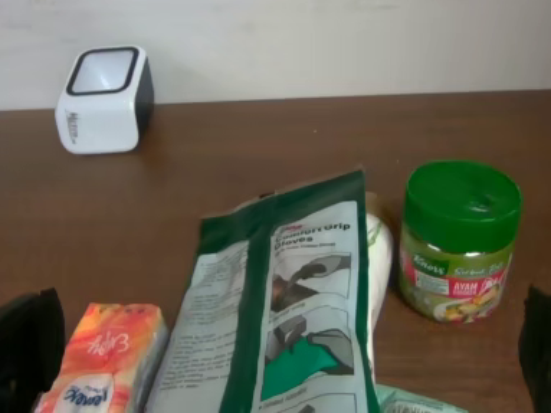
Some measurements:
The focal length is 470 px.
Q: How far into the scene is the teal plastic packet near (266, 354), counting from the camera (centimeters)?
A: 24.0 cm
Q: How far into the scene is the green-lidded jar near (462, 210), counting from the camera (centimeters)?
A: 26.2 cm
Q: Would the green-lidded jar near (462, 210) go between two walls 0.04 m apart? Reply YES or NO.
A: NO
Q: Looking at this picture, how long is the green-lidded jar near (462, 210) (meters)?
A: 0.100 m
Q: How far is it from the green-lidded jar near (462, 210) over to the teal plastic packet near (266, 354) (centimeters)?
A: 13.2 cm
